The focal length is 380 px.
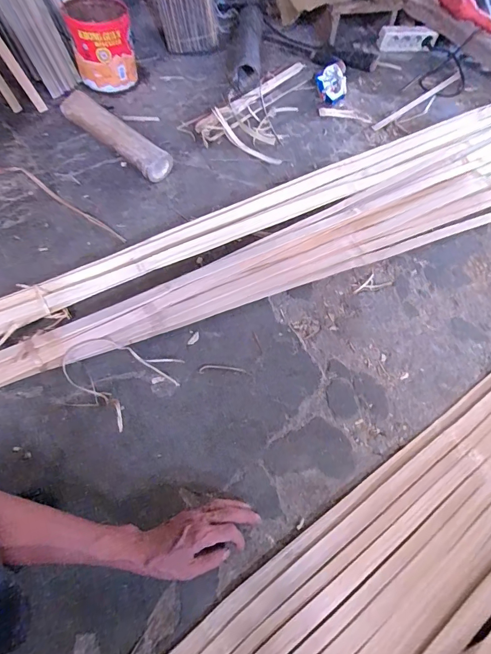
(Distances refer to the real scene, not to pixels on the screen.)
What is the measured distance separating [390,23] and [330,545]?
1548 millimetres

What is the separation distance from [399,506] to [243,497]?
23.3 centimetres

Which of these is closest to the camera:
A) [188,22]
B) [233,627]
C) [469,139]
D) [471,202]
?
[233,627]

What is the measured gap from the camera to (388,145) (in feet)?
3.13

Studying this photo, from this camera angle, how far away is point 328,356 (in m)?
0.68

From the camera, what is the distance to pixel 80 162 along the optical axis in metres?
0.90

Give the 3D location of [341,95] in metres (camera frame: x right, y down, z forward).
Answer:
(0.277, -0.665, 1.081)

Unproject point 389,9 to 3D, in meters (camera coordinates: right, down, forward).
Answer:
(0.482, -1.056, 1.255)

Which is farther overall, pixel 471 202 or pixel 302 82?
pixel 302 82

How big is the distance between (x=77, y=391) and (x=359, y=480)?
1.540ft

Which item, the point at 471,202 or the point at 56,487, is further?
the point at 471,202

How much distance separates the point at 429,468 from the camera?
578 millimetres

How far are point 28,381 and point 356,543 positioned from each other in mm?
558

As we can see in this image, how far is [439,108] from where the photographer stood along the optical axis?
3.649ft

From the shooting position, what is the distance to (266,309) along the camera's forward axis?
721 mm

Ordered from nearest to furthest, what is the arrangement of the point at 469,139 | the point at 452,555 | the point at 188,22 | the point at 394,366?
the point at 452,555, the point at 394,366, the point at 469,139, the point at 188,22

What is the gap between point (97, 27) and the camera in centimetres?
95.6

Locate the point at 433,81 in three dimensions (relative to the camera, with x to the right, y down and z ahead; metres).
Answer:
(0.588, -0.767, 1.169)

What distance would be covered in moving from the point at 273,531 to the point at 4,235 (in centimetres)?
75.1

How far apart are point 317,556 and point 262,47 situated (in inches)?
52.96

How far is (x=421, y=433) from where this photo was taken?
2.009 feet

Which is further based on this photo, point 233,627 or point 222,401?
point 222,401

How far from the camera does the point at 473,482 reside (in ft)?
1.88
